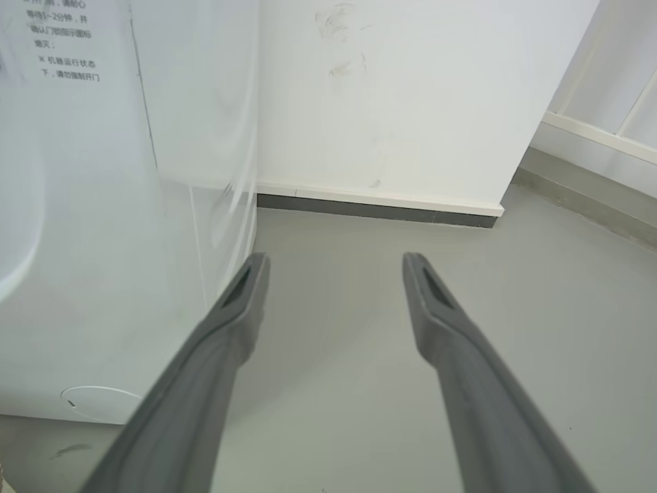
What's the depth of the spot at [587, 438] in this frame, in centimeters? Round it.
Close to 53 cm.
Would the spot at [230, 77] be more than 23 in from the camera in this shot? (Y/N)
N.
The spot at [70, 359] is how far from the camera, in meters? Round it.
I'd estimate 0.34 m.
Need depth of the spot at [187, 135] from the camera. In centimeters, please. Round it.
About 26 cm.
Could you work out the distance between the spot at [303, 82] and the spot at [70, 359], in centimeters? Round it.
It's about 66 cm.
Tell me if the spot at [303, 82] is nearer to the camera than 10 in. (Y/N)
N.
